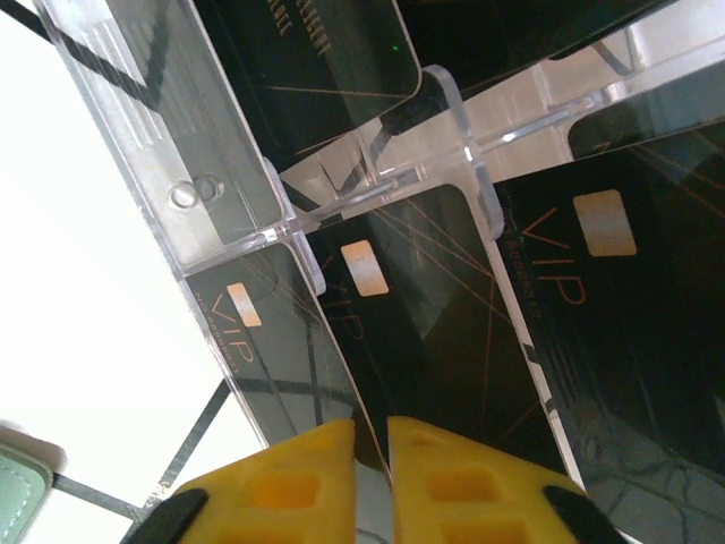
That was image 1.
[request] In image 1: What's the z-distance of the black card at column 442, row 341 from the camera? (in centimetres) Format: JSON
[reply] {"value_cm": 8.9}
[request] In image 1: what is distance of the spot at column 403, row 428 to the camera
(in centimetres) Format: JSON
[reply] {"value_cm": 8.2}
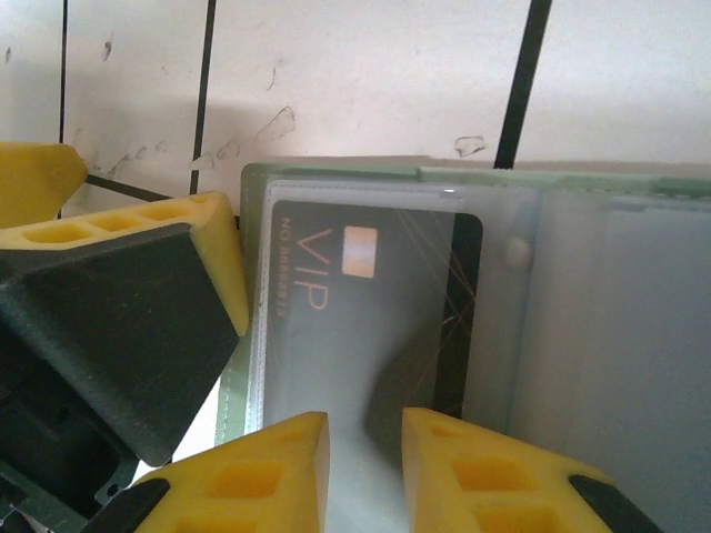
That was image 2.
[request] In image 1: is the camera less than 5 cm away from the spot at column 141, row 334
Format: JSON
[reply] {"value": false}
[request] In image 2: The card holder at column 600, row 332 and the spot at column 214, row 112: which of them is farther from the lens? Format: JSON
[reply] {"value": "spot at column 214, row 112"}
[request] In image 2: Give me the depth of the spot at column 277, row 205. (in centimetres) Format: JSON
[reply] {"value_cm": 12.1}
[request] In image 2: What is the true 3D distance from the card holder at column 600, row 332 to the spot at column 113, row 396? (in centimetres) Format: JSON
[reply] {"value_cm": 9.4}
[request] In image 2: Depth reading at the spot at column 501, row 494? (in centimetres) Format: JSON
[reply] {"value_cm": 5.9}
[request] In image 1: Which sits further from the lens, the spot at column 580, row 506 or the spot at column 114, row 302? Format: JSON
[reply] {"value": "spot at column 114, row 302"}
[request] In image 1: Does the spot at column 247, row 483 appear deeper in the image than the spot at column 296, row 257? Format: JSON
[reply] {"value": false}
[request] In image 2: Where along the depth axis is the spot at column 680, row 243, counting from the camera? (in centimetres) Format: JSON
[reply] {"value_cm": 7.3}
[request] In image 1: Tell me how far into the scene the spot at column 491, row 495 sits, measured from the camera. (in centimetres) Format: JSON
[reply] {"value_cm": 7.0}
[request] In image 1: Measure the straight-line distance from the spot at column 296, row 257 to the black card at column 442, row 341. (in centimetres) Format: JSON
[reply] {"value_cm": 3.6}
